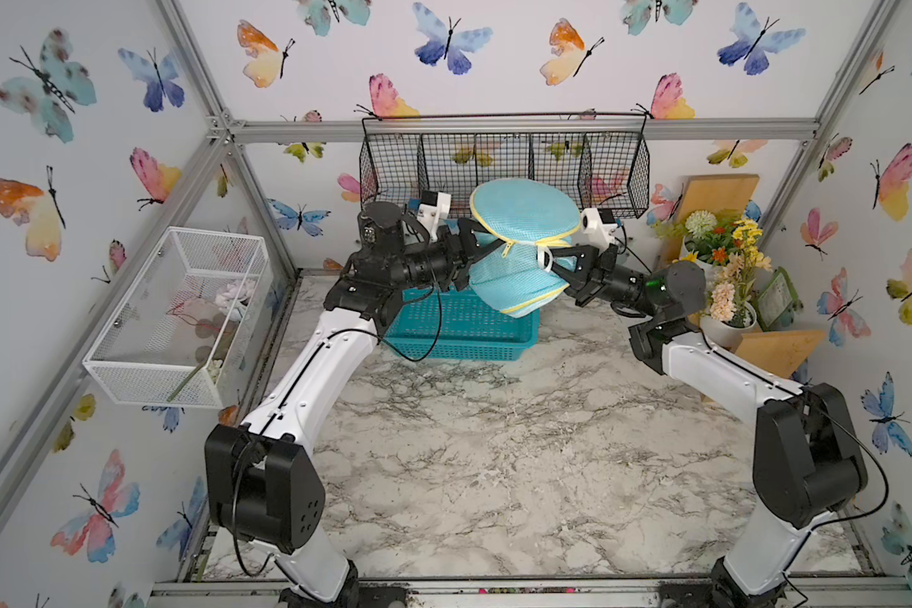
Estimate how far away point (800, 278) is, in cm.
109.7
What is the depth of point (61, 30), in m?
0.638
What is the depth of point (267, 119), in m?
0.953
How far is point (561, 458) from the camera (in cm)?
92.3
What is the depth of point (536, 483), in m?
0.890
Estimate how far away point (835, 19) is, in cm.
82.8
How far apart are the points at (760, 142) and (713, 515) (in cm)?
76.0
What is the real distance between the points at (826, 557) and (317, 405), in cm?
86.8
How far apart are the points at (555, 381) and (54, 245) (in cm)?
85.1
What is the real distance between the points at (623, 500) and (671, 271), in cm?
46.8
